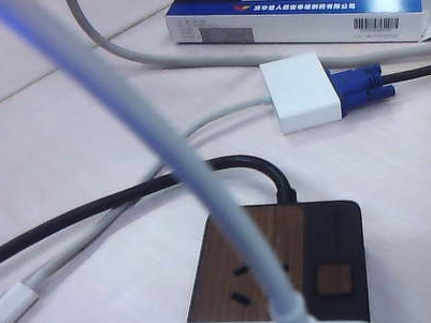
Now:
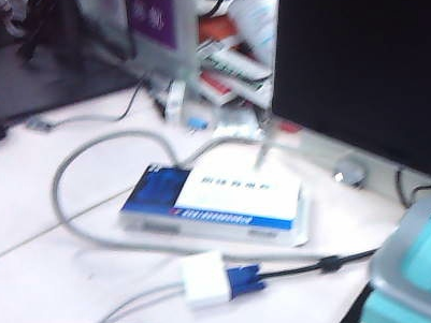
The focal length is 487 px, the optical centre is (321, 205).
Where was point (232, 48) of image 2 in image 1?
out of view
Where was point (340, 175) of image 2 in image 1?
out of view
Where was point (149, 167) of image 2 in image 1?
out of view
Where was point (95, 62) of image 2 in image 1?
out of view
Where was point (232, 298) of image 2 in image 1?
[344, 115]
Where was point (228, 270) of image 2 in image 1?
[332, 75]
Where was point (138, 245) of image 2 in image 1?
[199, 60]
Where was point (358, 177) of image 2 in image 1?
out of view
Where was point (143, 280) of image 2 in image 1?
[213, 103]
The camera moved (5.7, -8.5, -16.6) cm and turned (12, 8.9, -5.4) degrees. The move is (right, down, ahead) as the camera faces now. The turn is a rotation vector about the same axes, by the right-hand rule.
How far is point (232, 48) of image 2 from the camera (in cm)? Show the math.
Match in image 1: out of view, so can't triangulate
Depth ~ 81.2 cm
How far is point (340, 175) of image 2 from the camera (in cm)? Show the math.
Match in image 1: out of view, so can't triangulate
Depth ~ 66.4 cm
